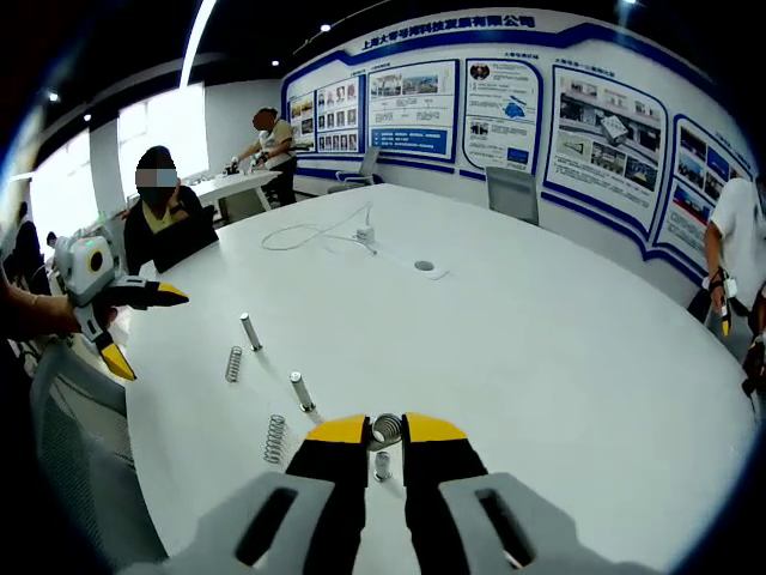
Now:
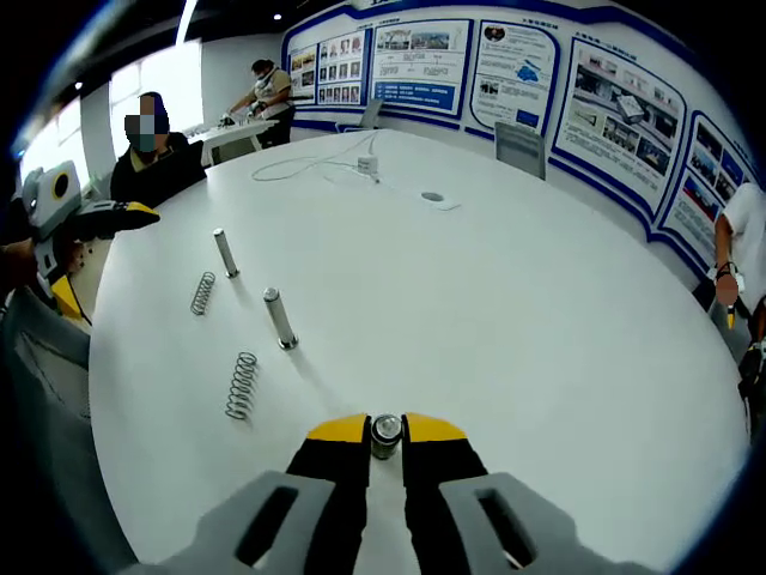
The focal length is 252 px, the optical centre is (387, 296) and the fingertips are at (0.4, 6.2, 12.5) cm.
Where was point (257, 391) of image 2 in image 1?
[287, 442]
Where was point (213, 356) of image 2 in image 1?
[248, 417]
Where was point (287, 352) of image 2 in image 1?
[307, 414]
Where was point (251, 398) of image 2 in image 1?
[282, 448]
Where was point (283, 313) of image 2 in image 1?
[304, 390]
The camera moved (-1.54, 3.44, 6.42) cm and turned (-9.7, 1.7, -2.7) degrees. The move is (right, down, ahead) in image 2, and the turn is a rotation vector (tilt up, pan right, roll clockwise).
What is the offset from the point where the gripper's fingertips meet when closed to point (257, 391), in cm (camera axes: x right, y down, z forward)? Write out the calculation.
In image 1: (287, 442)
Lens distortion: too large to triangulate
Estimated depth: about 16.2 cm
Right of the camera: about -9.7 cm
Down from the camera: about 7.1 cm
Offset = (right, down, depth) - fingertips = (-9.7, 7.1, 16.2) - (0.4, 6.2, 12.5) = (-10.1, 0.9, 3.7) cm
If I closed now, would that point be between the fingertips? no
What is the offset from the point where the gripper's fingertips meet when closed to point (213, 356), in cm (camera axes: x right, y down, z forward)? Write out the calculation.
In image 1: (248, 417)
Lens distortion: noticeable, but triangulation still works here
Without the rotation = (248, 417) rotated by (9.7, -1.7, 2.7) degrees = (243, 363)
Shift in x = 243 - 213 = 30 px
Pixels from centre = 243 - 387 = -144 px
Depth = (focal length * move right - pixels from centre * move ahead) / shift = (252 * (-1.54) - (-144) * 6.42) / 30 = (-388.08 - (-924.48)) / 30 = 536.4 / 30 = 17.9 cm
Right of the camera: about -15.3 cm
Down from the camera: about 5.2 cm
Offset = (right, down, depth) - fingertips = (-15.3, 5.2, 17.9) - (0.4, 6.2, 12.5) = (-15.7, -1.0, 5.4) cm
If I closed now, would that point be between the fingertips? no
